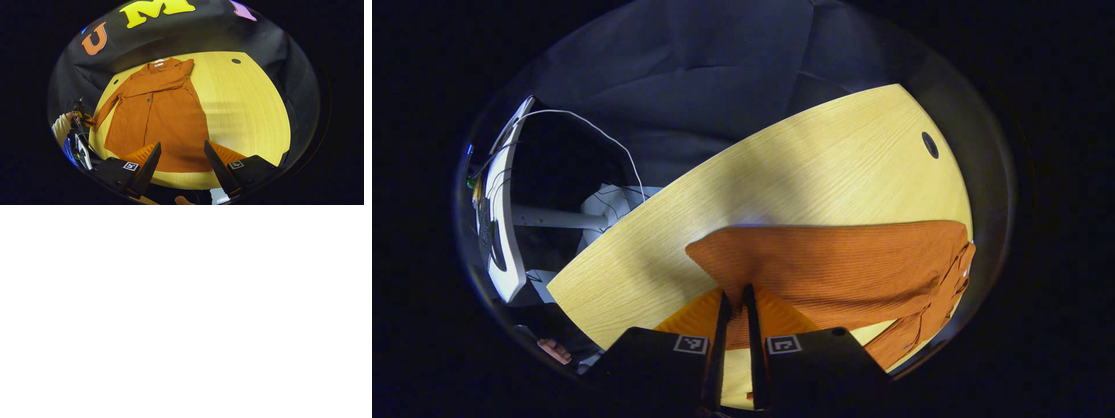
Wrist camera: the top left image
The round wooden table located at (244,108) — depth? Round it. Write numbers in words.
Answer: twenty-seven centimetres
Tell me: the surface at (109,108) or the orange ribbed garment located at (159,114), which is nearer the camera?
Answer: the orange ribbed garment located at (159,114)
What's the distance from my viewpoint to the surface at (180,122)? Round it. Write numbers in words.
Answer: twenty-nine centimetres
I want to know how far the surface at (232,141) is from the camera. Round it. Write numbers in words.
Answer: twenty-two centimetres
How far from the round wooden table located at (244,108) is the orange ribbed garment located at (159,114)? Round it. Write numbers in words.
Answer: thirty-one centimetres
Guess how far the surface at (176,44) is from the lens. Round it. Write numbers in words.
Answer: forty-three centimetres
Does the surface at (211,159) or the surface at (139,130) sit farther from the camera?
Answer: the surface at (139,130)
